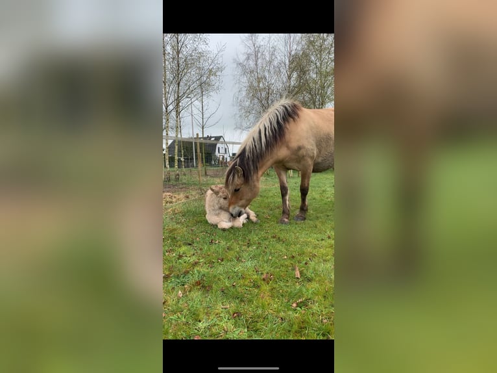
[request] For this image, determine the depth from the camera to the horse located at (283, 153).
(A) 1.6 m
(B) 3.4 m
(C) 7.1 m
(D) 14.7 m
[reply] B
